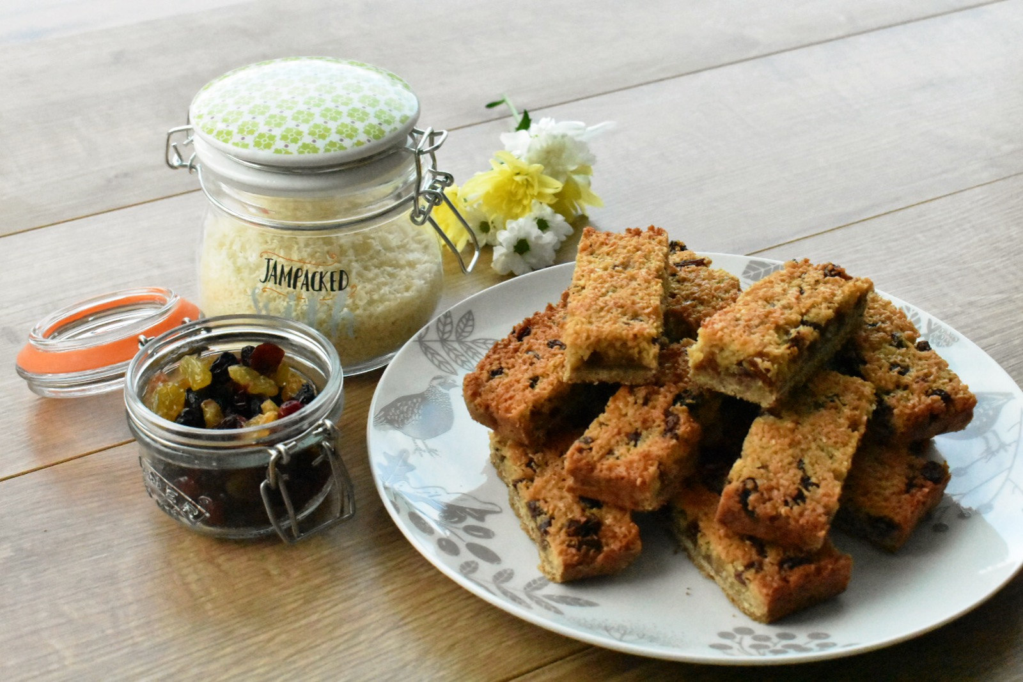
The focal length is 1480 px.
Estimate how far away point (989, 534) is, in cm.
56.4
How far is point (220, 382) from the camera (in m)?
0.59
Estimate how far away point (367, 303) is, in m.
0.65
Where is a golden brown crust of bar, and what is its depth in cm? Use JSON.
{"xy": [780, 332], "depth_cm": 58.2}
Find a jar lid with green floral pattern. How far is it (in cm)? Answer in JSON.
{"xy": [305, 112], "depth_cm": 61.3}
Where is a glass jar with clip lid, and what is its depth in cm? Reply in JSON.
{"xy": [320, 201], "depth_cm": 62.6}
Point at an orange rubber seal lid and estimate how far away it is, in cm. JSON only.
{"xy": [100, 332], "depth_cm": 65.9}
